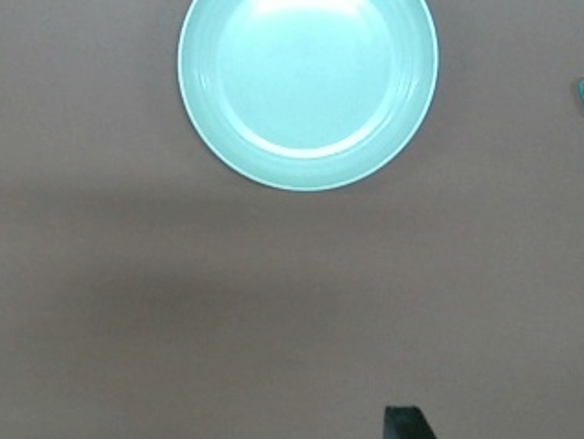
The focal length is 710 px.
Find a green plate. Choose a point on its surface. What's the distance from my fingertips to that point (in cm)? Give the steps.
Where the fingertips would meet: pixel (175, 422), depth: about 16.4 cm
Green plate: pixel (307, 45), depth: about 55.8 cm
Forward = object depth - fingertip depth = 55.8 - 16.4 = 39.4 cm
Right of the fingertips: about 7.8 cm
Down from the fingertips: about -14.7 cm
Straight-line distance = sqrt(forward^2 + right^2 + down^2) = sqrt(39.4^2 + 7.8^2 + (-14.7)^2) = 42.8 cm
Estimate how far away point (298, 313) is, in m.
0.60
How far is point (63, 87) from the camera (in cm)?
57.0
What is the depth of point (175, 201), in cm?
58.4
